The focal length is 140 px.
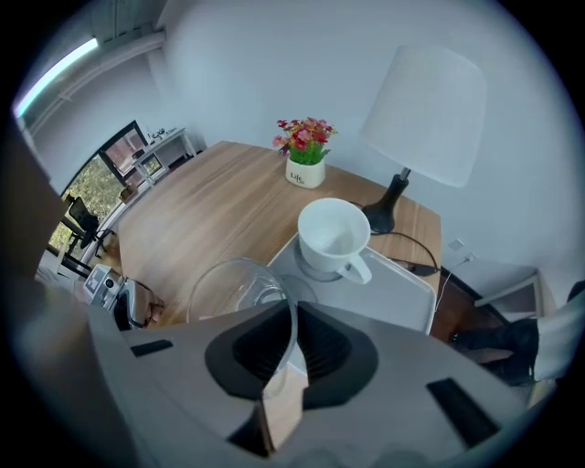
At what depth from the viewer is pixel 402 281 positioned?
179 mm

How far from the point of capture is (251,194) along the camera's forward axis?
0.410 meters

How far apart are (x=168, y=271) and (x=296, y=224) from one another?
1.201 ft

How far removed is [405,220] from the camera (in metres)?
0.314

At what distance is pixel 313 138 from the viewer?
0.916 feet

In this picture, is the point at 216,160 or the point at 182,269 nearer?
the point at 182,269

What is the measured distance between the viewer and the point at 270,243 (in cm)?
31.3

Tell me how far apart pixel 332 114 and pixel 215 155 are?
2.313 ft

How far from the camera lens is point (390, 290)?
17.7cm

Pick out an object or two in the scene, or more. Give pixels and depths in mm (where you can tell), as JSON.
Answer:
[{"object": "white cup", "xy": [333, 237]}, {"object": "white tray", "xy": [402, 287], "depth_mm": 175}]

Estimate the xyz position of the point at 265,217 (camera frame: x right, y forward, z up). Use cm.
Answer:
(-7.4, 35.7, 4.2)

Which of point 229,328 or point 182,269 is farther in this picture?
point 182,269

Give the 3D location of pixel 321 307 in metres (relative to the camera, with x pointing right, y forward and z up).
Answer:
(0.020, 0.091, -0.054)

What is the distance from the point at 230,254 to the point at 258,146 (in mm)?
570

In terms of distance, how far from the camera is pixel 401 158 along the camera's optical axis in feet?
0.434

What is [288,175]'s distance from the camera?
1.335ft

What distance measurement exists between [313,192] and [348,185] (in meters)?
0.122

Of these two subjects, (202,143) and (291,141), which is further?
(202,143)
